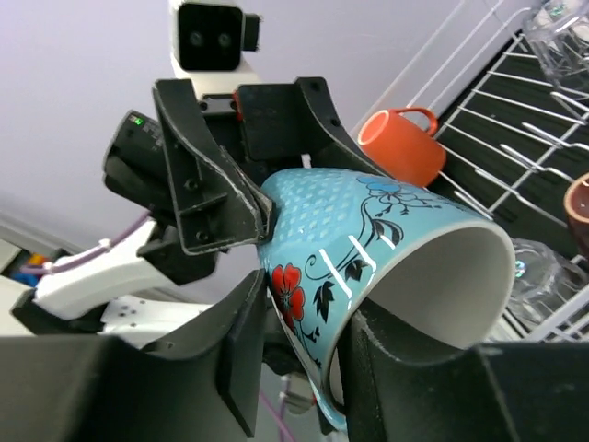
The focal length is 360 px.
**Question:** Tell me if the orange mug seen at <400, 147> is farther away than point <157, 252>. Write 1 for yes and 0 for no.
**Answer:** 1

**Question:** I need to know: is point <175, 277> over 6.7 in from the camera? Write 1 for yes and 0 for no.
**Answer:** 1

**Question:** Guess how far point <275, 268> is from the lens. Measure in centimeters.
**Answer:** Estimated at 13.9 cm.

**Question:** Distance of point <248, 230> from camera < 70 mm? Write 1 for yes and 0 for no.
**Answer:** 0

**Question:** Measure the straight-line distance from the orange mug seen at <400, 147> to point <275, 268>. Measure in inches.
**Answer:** ~15.0 in

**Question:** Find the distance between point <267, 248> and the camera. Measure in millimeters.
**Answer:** The depth is 152 mm.

